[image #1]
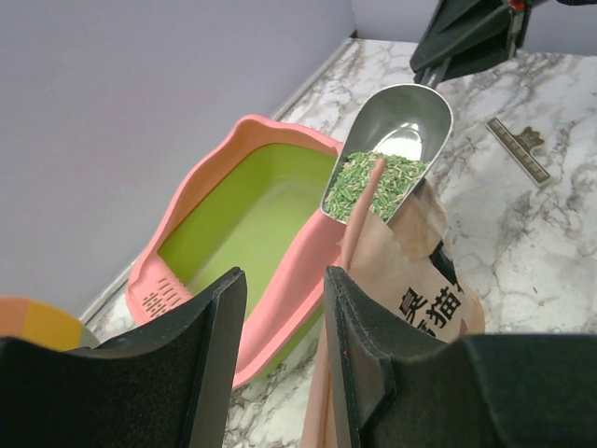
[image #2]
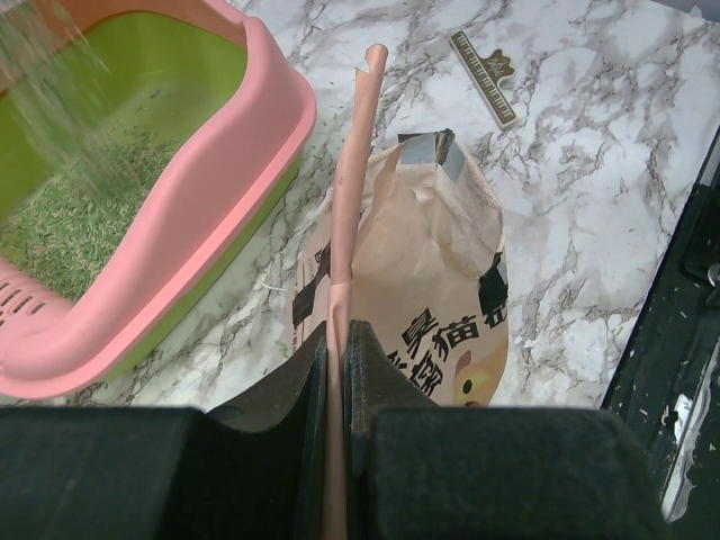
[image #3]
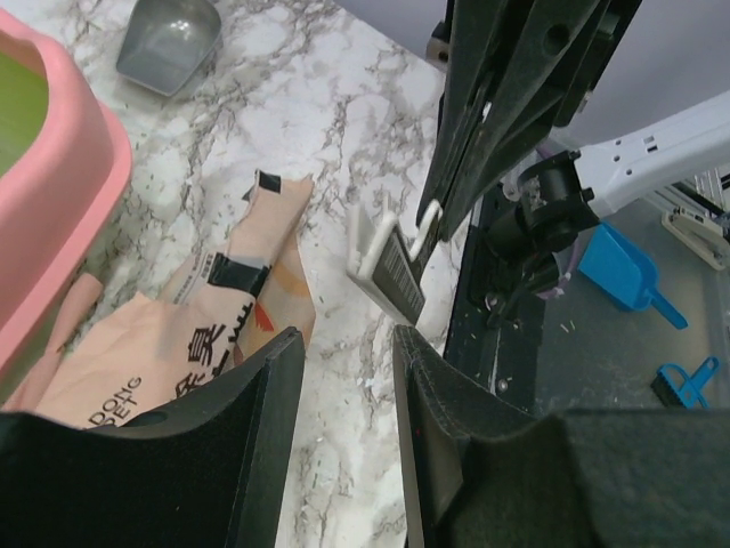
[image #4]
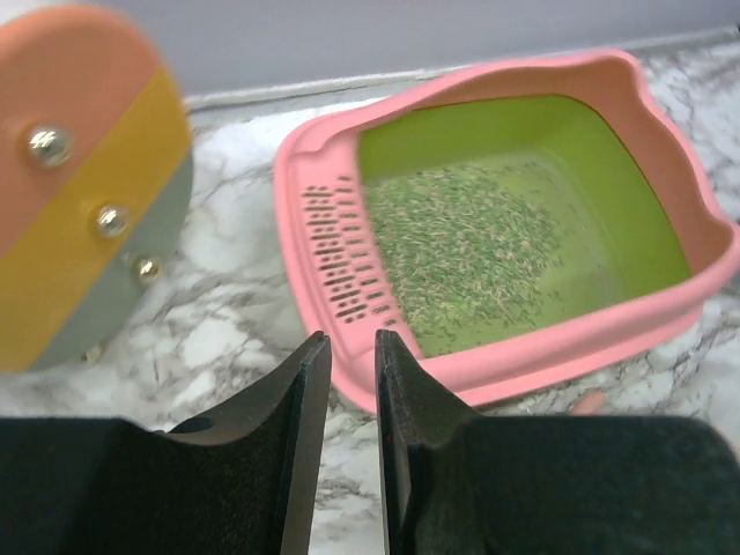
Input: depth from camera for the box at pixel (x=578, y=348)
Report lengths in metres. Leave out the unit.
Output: 0.331
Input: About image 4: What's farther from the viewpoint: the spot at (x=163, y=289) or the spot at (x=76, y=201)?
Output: spot at (x=163, y=289)
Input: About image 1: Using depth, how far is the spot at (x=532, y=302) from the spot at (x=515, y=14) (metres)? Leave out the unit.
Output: 0.300
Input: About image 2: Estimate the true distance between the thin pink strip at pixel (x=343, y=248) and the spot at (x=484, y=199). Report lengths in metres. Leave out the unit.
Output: 0.103
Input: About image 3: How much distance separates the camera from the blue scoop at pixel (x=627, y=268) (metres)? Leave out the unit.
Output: 0.674
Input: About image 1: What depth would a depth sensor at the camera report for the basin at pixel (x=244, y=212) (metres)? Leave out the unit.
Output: 0.649
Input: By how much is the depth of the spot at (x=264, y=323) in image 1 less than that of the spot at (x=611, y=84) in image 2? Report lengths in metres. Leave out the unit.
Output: 0.104
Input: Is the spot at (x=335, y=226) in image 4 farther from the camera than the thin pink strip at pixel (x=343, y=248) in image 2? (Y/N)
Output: Y
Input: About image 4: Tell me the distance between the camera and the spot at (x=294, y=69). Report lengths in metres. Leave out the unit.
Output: 0.529
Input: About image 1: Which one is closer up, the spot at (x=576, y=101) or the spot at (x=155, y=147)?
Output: spot at (x=576, y=101)
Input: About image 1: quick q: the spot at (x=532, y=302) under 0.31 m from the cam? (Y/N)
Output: N
